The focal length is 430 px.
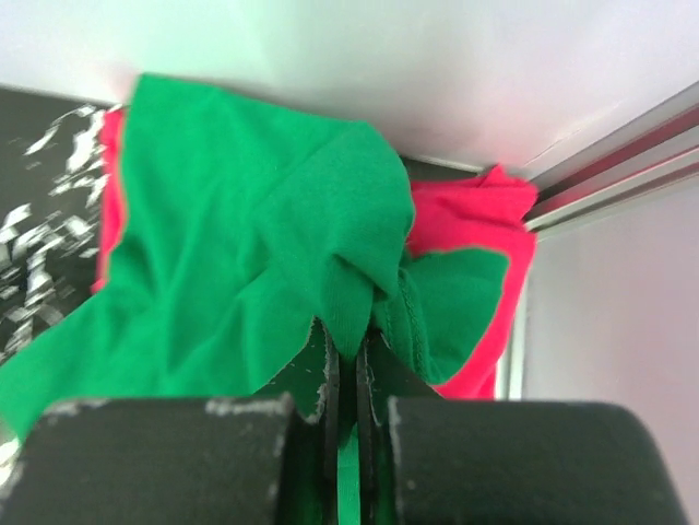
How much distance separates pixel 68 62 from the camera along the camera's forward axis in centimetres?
22.0

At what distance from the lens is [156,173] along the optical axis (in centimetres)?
21.9

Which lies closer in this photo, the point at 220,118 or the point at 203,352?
the point at 203,352

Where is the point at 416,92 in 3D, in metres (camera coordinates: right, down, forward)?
(0.031, -0.085, 0.208)

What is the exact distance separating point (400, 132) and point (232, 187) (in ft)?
0.345

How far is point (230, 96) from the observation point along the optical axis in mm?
216

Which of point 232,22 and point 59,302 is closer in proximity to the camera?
point 232,22

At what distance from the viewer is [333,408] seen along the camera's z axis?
0.073 m

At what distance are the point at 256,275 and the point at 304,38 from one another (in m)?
0.103

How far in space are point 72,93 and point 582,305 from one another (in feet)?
1.080

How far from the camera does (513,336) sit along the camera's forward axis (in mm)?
315

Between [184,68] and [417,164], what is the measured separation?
0.148 m

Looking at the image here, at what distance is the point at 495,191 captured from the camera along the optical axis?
10.23 inches

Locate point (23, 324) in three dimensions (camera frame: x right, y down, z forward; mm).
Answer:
(-182, 32, 233)

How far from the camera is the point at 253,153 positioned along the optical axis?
0.203 meters

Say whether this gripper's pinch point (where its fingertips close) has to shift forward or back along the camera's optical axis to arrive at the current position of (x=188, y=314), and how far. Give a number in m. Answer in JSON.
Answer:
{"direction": "forward", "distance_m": 0.045}

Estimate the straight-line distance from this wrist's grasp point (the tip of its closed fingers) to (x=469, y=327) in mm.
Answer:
62

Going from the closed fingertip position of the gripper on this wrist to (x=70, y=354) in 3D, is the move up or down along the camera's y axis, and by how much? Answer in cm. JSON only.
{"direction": "down", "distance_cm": 2.4}

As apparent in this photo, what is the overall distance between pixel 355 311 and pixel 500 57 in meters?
0.129

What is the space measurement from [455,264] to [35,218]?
235 millimetres

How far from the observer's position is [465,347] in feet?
0.585

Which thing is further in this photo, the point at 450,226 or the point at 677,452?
the point at 450,226

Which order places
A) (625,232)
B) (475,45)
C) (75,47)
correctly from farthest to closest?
1. (625,232)
2. (75,47)
3. (475,45)

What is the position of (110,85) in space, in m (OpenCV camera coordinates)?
(-0.137, -0.102, 0.238)

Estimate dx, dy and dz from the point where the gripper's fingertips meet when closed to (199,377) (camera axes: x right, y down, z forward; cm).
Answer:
(-6.3, 2.7, 3.0)

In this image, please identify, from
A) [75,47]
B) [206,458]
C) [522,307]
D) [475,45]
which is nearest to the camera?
[206,458]

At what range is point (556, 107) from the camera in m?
0.207
